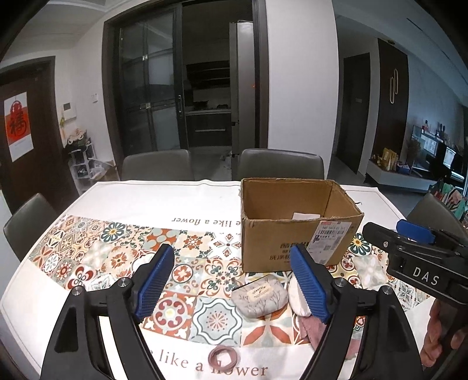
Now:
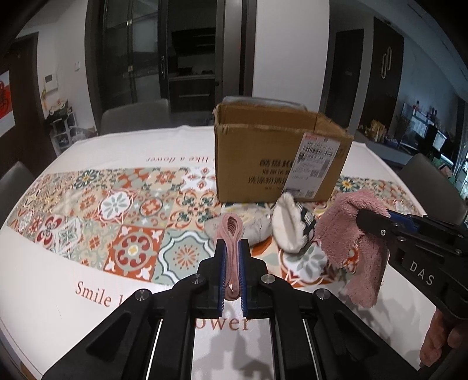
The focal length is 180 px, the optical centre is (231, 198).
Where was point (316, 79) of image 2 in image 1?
[329, 116]
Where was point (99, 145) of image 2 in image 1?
[122, 193]
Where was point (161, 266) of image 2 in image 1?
[196, 328]
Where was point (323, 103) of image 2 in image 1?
[336, 135]
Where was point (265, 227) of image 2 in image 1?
[283, 299]
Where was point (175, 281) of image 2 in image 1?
[208, 340]
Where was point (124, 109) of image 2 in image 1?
[145, 157]
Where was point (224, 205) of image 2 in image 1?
[247, 274]
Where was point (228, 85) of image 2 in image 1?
[244, 125]
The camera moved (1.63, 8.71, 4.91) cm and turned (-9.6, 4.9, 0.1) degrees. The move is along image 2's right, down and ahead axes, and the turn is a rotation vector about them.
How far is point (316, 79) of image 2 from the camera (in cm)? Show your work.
In image 1: (329, 116)
Lens distortion: too large to triangulate
Estimated depth ≈ 110.1 cm
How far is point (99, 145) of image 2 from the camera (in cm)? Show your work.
In image 1: (122, 193)
Lens distortion: too large to triangulate
Estimated depth ≈ 56.6 cm
